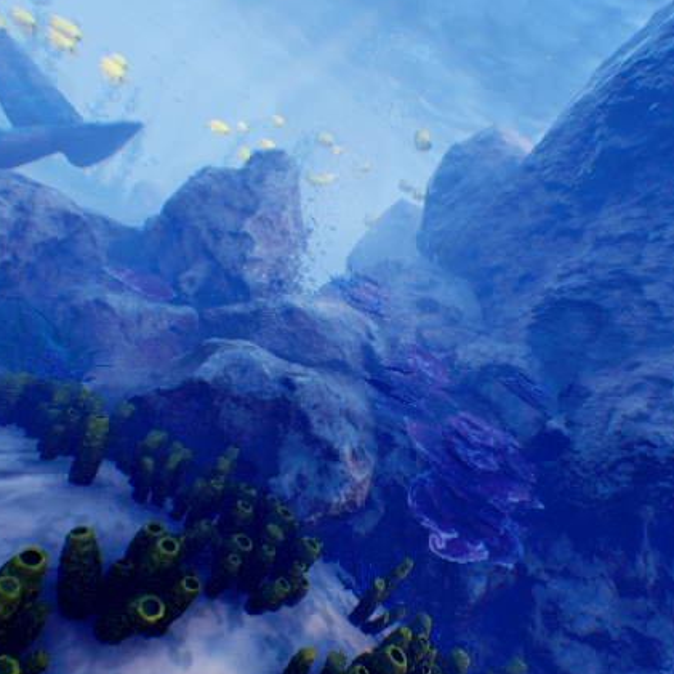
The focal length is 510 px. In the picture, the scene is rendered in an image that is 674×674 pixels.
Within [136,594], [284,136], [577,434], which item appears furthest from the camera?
[284,136]

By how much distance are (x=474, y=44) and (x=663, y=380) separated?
17463 millimetres

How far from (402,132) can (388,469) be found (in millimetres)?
36319

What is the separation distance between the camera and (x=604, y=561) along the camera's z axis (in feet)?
18.4

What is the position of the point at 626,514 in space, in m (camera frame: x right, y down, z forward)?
(3.40, 2.08, 5.58)

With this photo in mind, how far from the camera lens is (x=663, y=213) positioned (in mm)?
7369

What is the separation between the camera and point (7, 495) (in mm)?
4069

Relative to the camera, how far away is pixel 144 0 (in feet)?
152

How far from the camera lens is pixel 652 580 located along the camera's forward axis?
5.34 meters

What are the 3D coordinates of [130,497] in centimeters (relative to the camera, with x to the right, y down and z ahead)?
(-176, 140, 460)

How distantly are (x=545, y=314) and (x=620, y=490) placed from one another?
367 centimetres

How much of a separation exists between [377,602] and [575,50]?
57.0 ft

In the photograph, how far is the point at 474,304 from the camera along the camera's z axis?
10893mm

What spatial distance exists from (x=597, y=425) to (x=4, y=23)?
15.8 m

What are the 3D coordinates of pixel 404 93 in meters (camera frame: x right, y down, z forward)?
(3.98, -13.79, 29.53)

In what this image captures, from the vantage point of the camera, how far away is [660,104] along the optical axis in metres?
7.67

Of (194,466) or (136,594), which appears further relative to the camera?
(194,466)

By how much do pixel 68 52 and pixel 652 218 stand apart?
49.1 feet

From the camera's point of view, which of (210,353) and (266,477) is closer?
(266,477)

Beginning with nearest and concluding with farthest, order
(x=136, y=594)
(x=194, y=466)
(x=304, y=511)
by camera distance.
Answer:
(x=136, y=594) → (x=304, y=511) → (x=194, y=466)

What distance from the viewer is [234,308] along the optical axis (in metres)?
8.58

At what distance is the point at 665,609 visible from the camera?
5.22 m

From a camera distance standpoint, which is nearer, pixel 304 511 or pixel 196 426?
pixel 304 511
